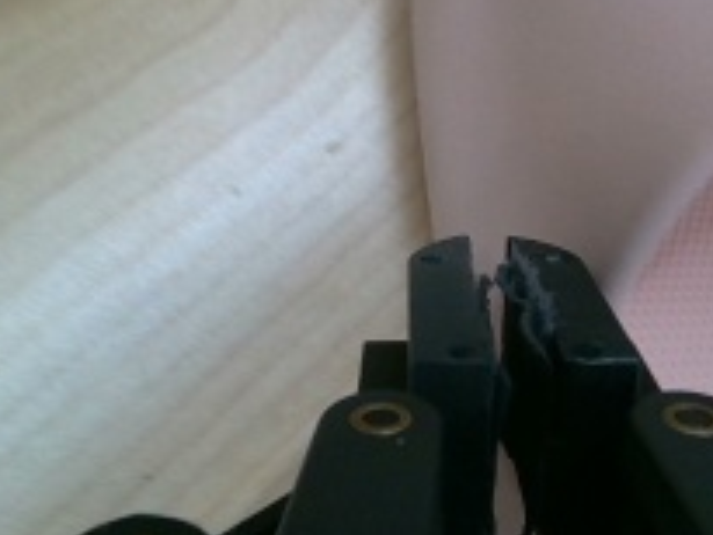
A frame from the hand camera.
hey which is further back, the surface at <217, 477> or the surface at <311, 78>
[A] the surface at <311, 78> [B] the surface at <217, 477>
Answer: A
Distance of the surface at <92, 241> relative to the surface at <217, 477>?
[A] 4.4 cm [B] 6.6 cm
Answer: A
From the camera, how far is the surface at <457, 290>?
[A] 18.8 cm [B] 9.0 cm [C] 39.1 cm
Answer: B
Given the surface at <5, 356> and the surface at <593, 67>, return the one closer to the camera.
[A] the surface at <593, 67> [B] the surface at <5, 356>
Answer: A
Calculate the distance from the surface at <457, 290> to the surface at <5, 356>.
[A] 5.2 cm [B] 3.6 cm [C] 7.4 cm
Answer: C
